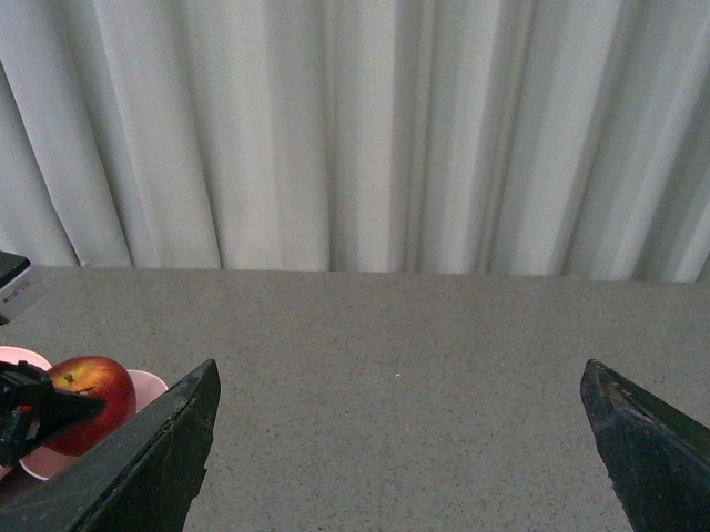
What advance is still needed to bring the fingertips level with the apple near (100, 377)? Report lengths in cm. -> 19.7
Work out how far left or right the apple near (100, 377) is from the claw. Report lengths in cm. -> left 22.3
